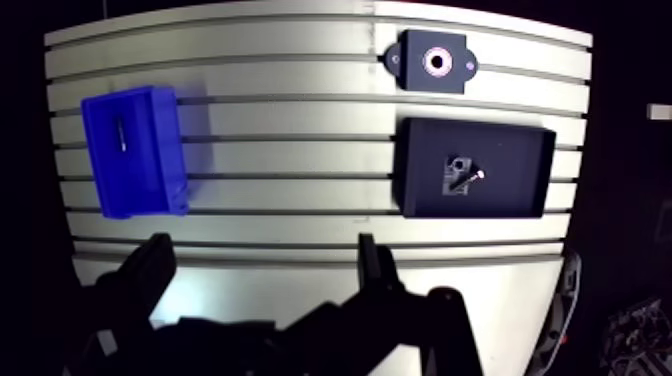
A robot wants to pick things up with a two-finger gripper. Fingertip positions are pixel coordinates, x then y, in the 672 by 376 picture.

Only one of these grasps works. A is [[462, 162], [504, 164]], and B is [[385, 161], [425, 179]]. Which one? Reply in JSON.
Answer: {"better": "B", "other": "too_narrow"}

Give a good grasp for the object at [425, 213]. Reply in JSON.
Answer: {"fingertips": [[432, 158], [490, 174]]}

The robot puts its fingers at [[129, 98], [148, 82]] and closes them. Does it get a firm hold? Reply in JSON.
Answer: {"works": false, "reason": "too_narrow"}

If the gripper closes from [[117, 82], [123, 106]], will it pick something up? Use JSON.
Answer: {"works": true}

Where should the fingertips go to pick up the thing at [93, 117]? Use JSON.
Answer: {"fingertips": [[154, 174], [193, 175]]}

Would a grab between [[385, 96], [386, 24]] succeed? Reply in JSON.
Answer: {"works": false, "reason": "slips"}

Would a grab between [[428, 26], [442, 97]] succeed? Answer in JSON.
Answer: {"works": true}

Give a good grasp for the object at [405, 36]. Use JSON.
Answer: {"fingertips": [[423, 97], [424, 25]]}

